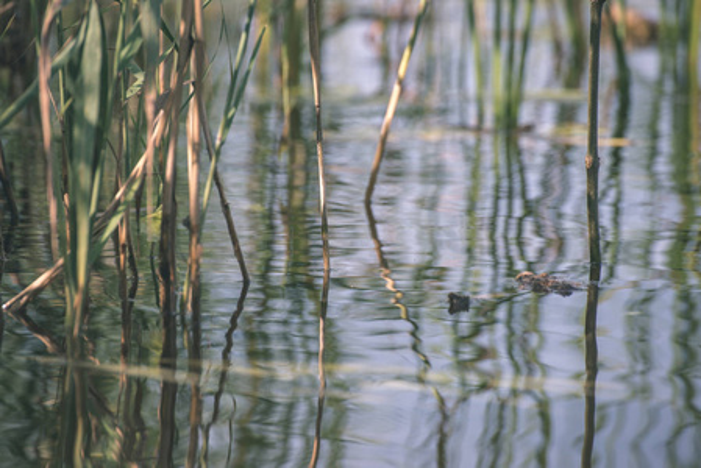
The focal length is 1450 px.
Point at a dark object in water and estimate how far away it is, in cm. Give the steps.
Location: (547, 284)
Opposite edges: (515, 278), (583, 287)
Span in pixels = √((583 - 515)² + (287 - 278)²) = 69 px
Actual span ≈ 7.9 cm
Depth = focal length · actual span / span in pixels = 1450 · 7.9 / 69 = 166.0 cm
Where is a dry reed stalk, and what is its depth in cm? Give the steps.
Location: (224, 202)
Opposite edges: (200, 103), (247, 284)
Span in pixels = √((247 - 200)² + (284 - 103)²) = 187 px
Actual span ≈ 21.2 cm
Depth = focal length · actual span / span in pixels = 1450 · 21.2 / 187 = 164.4 cm
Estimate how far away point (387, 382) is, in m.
1.421
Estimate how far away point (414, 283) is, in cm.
173.9
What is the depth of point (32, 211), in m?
2.026
